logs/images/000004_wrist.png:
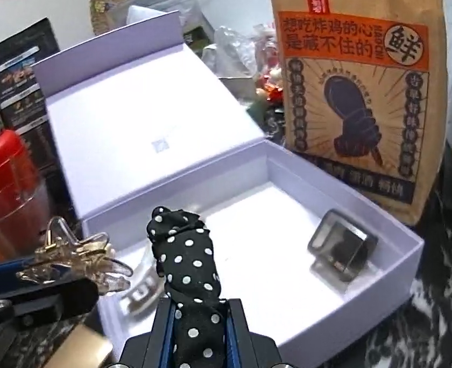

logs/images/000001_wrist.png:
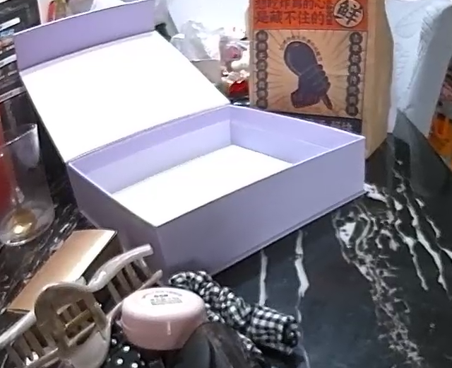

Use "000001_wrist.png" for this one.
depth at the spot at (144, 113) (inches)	20.5
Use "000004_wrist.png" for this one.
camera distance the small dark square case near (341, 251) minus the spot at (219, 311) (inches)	5.6
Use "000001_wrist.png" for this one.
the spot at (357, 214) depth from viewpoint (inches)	14.9
